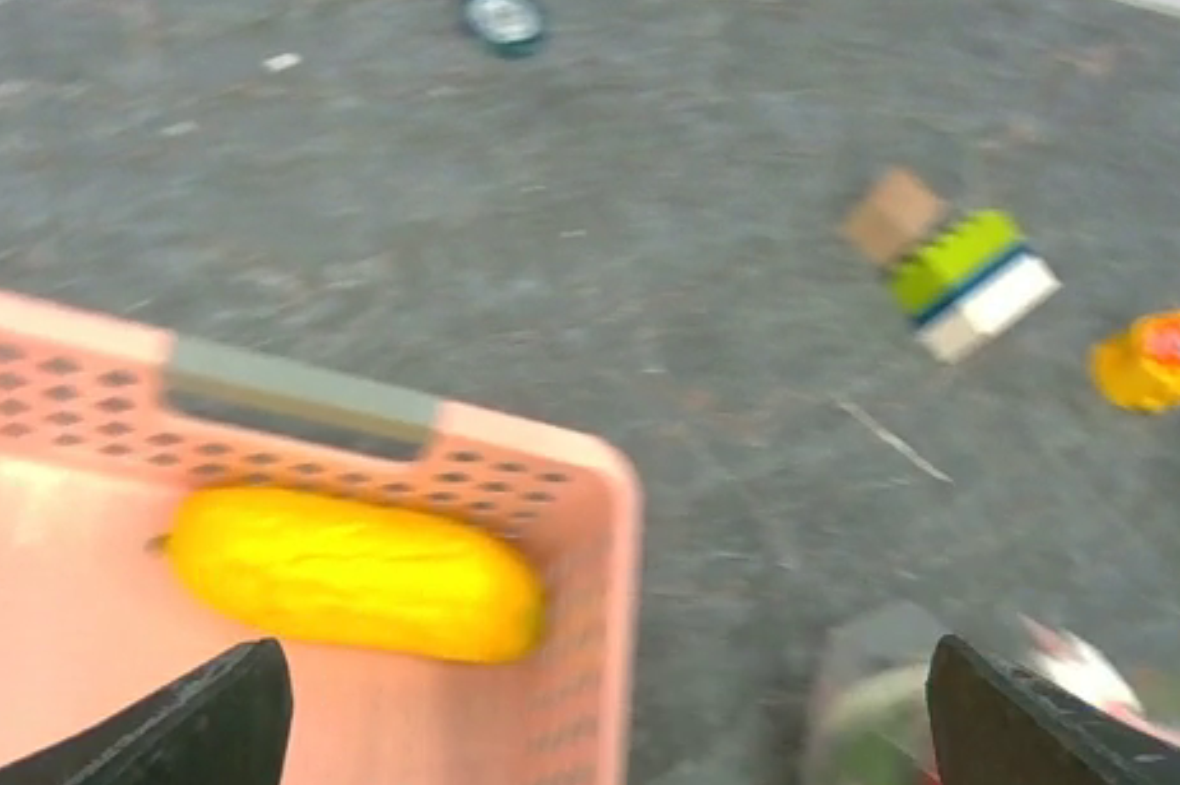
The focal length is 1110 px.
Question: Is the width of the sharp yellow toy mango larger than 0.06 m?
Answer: No

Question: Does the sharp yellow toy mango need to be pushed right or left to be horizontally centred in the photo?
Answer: Right

